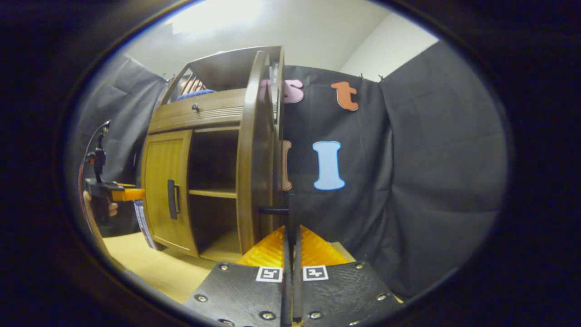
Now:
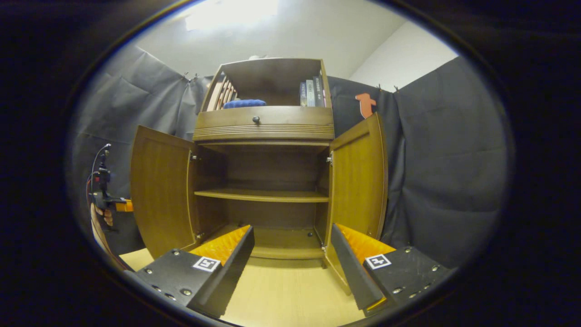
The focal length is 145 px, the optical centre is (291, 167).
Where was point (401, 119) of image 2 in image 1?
[386, 109]
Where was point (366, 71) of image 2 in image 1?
[354, 63]
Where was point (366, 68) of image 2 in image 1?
[354, 61]
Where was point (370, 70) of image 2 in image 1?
[358, 62]
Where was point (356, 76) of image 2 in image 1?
[344, 69]
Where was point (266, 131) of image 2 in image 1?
[204, 118]
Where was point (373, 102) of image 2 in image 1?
[353, 91]
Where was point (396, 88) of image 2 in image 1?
[380, 77]
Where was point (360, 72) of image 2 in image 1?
[349, 65]
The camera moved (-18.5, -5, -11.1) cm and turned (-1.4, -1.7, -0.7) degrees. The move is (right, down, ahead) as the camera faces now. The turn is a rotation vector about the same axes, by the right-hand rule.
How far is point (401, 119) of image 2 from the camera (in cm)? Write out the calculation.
Match in image 1: (386, 109)
Lens distortion: too large to triangulate
Estimated depth ≈ 92.2 cm
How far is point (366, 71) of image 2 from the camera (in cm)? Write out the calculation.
Match in image 1: (354, 63)
Lens distortion: too large to triangulate
Estimated depth ≈ 153.2 cm
